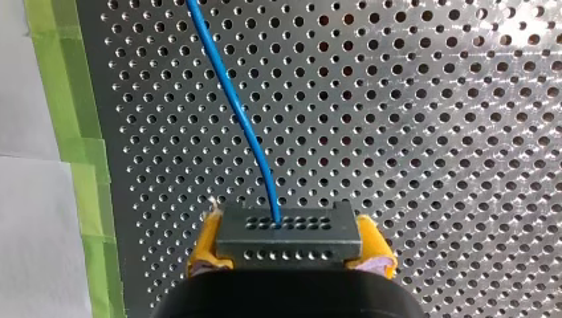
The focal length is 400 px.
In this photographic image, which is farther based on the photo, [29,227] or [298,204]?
[29,227]

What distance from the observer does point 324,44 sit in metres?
0.334

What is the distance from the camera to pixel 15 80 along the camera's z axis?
0.383m

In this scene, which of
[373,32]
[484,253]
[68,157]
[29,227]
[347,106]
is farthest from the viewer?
[29,227]

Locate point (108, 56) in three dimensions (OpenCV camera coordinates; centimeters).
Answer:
(-15.7, -10.3, 36.1)

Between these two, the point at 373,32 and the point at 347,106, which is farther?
the point at 347,106

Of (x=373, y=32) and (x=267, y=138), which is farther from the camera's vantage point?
(x=267, y=138)

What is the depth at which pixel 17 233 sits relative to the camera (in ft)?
1.491

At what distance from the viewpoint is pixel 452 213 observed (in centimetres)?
36.3

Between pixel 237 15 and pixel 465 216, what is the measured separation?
0.267 metres

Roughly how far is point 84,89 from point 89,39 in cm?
4.7

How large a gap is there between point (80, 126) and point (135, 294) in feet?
0.637

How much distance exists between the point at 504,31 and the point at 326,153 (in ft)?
0.550

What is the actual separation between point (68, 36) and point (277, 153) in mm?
215

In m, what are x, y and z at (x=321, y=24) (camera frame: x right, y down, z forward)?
(0.032, -0.119, 0.327)

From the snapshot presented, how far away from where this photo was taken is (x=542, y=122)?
32.5 cm

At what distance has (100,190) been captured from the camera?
41.0cm

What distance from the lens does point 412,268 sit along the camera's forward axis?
0.387 meters

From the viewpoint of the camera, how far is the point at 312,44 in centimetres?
33.1

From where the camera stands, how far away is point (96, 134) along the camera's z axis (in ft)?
1.277

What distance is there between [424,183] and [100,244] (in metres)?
0.340

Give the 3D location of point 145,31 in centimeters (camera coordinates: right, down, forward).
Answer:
(-12.0, -12.1, 34.9)

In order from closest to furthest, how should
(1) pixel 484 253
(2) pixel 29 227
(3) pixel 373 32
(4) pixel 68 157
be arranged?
(3) pixel 373 32 < (1) pixel 484 253 < (4) pixel 68 157 < (2) pixel 29 227
